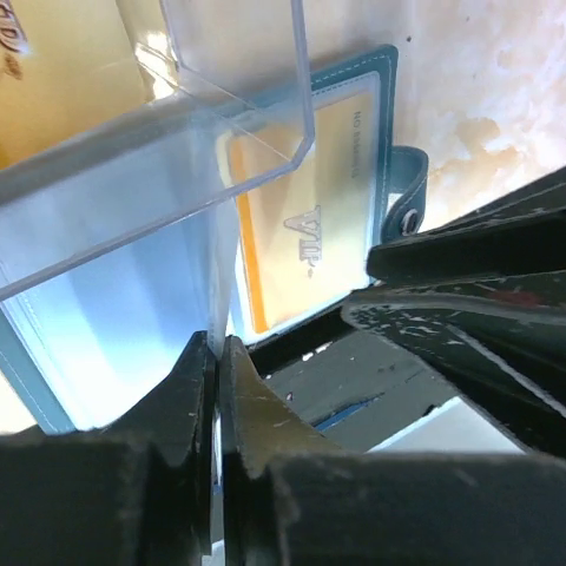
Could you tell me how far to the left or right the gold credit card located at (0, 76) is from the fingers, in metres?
left 0.048 m

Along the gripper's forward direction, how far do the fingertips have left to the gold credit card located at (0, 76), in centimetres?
2.7 cm

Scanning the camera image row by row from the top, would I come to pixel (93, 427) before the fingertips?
no

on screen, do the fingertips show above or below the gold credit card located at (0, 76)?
below

